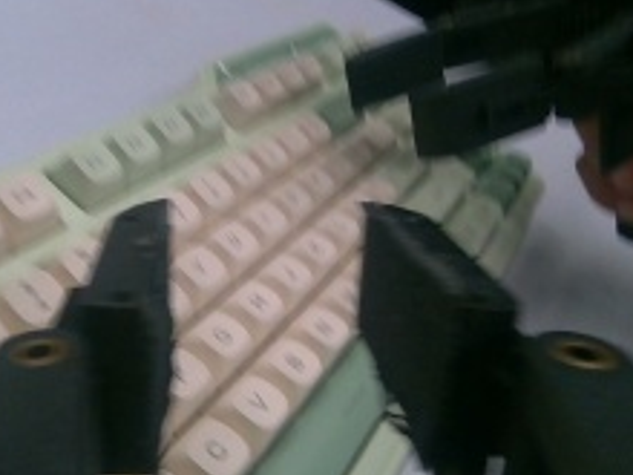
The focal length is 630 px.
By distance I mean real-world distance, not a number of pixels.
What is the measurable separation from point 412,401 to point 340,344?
9.6 cm

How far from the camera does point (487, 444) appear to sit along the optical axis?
0.085 metres

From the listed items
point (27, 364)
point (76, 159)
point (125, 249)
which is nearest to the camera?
point (27, 364)

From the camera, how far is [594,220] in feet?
1.321

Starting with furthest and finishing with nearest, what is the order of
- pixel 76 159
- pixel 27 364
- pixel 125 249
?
1. pixel 76 159
2. pixel 125 249
3. pixel 27 364

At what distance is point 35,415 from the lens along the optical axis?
5.9cm

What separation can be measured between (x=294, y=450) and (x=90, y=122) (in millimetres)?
175

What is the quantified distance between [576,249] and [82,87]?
0.272m

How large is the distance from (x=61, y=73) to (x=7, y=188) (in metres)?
0.140

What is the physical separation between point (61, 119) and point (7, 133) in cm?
2.7

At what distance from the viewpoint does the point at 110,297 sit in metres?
0.074

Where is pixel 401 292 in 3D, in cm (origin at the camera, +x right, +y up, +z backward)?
(1.2, -0.8, -9.5)

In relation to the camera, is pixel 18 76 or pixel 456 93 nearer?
pixel 456 93

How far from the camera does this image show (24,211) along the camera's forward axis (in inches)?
6.18

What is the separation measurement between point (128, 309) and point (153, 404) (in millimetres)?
14

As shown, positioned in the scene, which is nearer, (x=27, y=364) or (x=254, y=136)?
(x=27, y=364)

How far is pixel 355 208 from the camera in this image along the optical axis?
0.241 meters

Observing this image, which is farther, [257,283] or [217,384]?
[257,283]

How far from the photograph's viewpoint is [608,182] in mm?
257

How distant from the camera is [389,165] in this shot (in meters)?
0.277

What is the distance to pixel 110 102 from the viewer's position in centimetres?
27.8

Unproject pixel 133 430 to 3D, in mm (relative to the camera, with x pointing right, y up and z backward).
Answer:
(-23, -25, -77)

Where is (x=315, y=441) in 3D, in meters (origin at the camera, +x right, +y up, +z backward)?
(-0.001, -0.051, -0.159)
